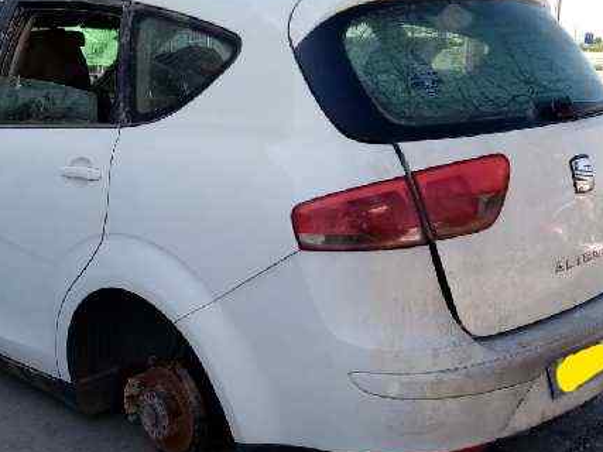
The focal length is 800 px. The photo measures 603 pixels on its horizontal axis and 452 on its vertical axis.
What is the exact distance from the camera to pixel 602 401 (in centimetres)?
321

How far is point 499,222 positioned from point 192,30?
3.47 feet

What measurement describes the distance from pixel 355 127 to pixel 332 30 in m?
0.31

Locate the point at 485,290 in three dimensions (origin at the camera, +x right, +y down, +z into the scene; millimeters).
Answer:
(470, 164, 2057)

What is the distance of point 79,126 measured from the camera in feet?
8.62

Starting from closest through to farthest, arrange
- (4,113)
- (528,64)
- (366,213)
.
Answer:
(366,213) → (528,64) → (4,113)

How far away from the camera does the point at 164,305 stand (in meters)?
2.30

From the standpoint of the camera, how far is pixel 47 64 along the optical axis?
9.82 feet

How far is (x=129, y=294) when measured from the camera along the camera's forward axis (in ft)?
8.19

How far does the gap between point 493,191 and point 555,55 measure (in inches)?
29.1

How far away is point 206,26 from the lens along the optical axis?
2329mm

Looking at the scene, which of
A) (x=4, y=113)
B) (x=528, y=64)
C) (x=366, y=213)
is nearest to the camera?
(x=366, y=213)

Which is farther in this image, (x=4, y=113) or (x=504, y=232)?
(x=4, y=113)

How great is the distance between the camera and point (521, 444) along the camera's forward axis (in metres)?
2.86

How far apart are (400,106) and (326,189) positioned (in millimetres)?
310

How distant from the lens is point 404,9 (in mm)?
2243

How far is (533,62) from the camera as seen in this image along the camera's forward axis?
2.43 metres

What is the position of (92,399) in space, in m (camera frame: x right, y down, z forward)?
(-0.75, 0.62, 2.88)

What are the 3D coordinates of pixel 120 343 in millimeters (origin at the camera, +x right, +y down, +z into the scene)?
(-629, 410, 2784)

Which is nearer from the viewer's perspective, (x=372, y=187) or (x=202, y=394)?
(x=372, y=187)

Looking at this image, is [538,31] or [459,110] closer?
[459,110]

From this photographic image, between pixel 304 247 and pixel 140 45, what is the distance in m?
0.97

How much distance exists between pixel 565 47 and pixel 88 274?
171cm
